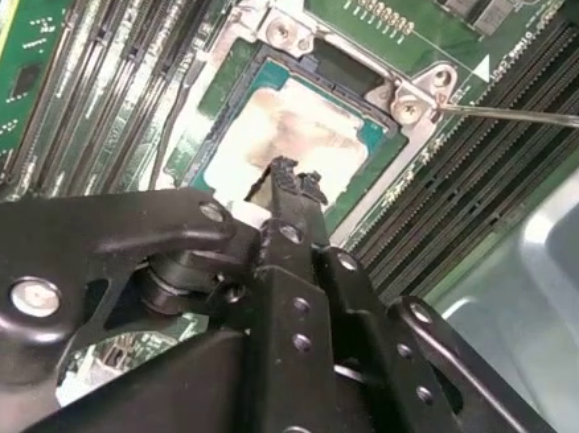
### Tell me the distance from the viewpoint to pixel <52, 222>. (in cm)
approx. 8.2 cm

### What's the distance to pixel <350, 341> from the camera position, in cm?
approx. 10.1 cm

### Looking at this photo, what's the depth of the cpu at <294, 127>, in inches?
approx. 6.5 in

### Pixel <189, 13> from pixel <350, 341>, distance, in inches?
approx. 4.1 in

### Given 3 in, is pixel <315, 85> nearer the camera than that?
no

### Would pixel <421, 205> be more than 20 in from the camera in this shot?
no

